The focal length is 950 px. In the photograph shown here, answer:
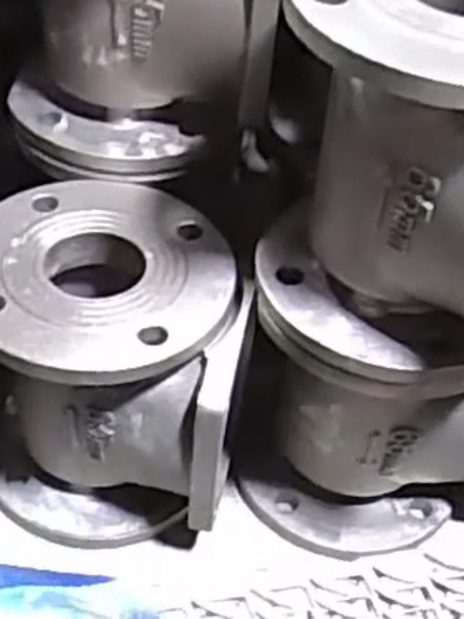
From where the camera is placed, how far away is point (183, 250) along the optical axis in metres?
0.631

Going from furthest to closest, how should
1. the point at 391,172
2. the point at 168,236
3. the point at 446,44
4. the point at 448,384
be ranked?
the point at 168,236
the point at 448,384
the point at 391,172
the point at 446,44

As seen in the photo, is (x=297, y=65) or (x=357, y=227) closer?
(x=357, y=227)

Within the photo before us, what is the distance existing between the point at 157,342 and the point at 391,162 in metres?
0.180

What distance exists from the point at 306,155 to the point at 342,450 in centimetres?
21.2

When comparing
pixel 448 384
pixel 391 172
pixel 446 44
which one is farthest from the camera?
pixel 448 384

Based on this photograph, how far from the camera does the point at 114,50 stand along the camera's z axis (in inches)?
25.35

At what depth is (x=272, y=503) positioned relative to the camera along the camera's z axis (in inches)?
27.94

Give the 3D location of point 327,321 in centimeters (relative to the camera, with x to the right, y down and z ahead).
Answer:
(5.7, 0.8, 56.6)

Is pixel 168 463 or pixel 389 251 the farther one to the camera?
pixel 168 463

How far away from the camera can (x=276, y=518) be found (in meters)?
0.706

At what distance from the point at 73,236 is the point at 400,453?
10.53 inches

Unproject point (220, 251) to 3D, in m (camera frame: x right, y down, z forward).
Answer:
(-0.008, -0.038, 0.637)

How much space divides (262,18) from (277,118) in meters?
0.114

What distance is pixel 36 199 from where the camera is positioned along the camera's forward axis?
650 millimetres

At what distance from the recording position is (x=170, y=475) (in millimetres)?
615

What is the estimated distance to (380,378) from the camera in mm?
551

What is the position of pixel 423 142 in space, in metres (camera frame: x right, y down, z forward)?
(0.093, -0.081, 0.466)

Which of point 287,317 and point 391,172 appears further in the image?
point 287,317

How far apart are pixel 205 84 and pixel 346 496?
0.314 meters

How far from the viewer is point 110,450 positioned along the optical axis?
2.037ft

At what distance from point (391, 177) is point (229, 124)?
22.3cm

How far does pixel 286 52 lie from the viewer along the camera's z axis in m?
0.672
